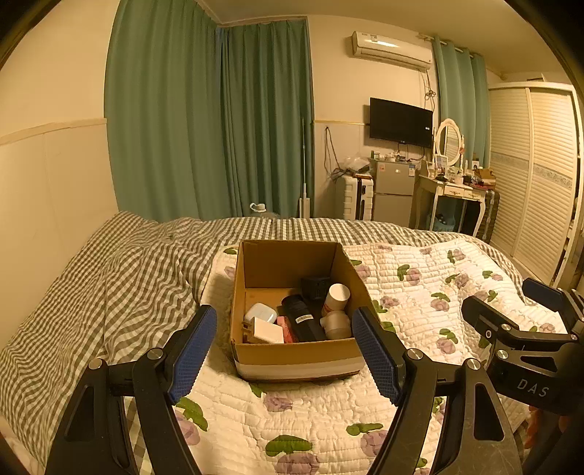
Which has the lower depth value, the dark cube at (x=316, y=287) or the suitcase at (x=352, y=196)?

The dark cube

The grey checked sheet at (x=120, y=278) is further than the open cardboard box at (x=296, y=356) by how much?

5.5 in

Tell me the distance from the camera to the floral quilt at (x=321, y=413).

9.3 in

Checking: how far is the small fridge at (x=392, y=190) from my camera right now?

71.3 in

Could you check if the white charger plug at (x=268, y=331) is closer to the camera than 9 in?

Nope

